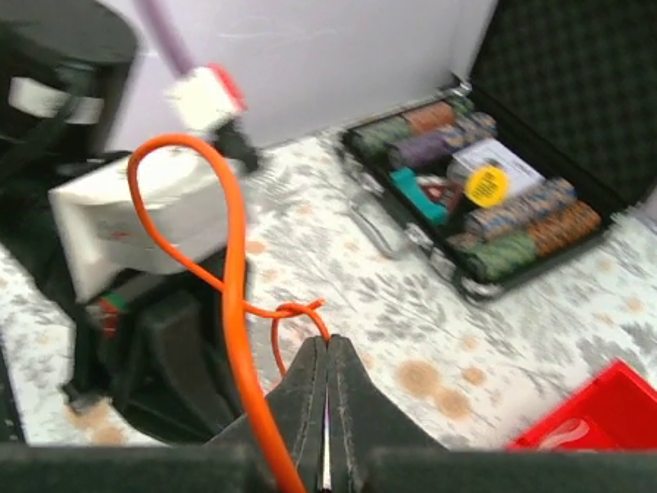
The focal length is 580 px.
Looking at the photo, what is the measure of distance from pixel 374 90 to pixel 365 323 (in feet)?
1.413

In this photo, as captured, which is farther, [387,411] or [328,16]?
[328,16]

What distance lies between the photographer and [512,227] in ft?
2.064

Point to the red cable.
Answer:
(234, 271)

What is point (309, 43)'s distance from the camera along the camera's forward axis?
0.764 meters

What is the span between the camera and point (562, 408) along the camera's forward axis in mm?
441

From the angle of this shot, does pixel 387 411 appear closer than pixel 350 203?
Yes

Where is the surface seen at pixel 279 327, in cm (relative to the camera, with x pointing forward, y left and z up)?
(57.9, 4.9, -8.2)

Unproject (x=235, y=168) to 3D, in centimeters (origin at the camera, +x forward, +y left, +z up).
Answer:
(19.7, 3.1, 2.6)

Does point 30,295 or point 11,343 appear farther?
point 30,295

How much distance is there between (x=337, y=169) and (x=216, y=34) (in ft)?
0.703

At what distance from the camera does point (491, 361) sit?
559 mm

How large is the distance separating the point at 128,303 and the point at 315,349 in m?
0.106

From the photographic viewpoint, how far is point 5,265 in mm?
624

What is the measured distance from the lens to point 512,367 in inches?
21.89

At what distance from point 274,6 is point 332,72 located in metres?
0.142

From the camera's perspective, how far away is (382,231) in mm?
671

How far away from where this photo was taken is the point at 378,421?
0.089 m
